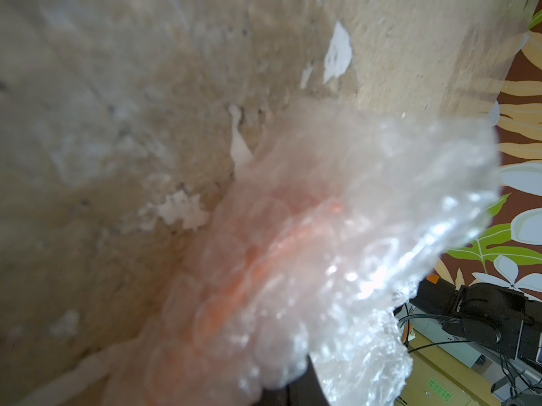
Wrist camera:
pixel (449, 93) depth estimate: 165 millimeters.
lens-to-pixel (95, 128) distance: 40 millimeters.
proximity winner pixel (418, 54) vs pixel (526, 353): Pixel (418, 54).
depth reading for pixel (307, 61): 63 millimeters.
